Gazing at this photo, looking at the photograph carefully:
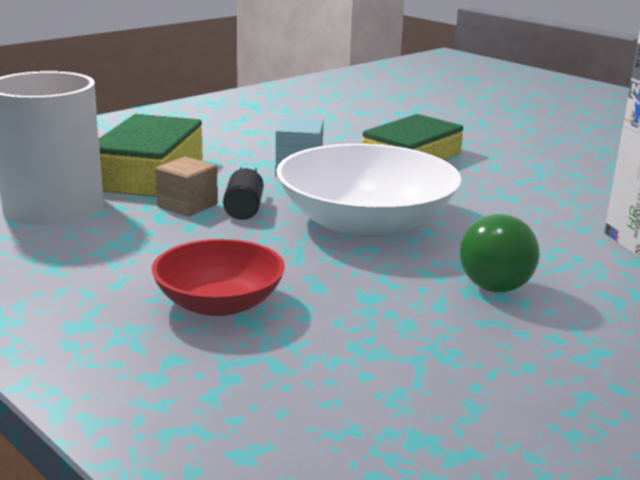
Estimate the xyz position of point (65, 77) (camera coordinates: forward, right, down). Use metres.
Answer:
(0.707, -0.205, -0.131)

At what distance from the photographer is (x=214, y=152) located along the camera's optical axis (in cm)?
85.1

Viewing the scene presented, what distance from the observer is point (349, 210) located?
629 mm

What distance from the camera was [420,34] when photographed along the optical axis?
5.693m

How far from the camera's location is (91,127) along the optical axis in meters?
0.678

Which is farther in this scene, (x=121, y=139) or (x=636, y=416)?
(x=121, y=139)

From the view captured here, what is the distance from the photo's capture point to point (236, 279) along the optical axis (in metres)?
0.593

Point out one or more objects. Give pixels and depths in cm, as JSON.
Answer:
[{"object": "bowl", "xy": [218, 275], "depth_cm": 59.5}, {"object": "sponge", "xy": [146, 151], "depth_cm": 72.3}]

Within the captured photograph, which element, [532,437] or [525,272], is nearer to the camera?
[532,437]

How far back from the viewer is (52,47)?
197.71 inches

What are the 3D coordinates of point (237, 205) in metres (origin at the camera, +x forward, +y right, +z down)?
(0.693, -0.065, -0.027)

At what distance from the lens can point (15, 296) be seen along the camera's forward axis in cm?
57.3

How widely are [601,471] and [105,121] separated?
669 mm

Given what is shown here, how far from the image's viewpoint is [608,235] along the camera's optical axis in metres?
0.690

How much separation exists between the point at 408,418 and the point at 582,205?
36.0cm

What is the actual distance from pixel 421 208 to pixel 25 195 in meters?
0.300

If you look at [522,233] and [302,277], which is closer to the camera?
[522,233]

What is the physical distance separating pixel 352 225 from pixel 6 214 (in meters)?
0.274
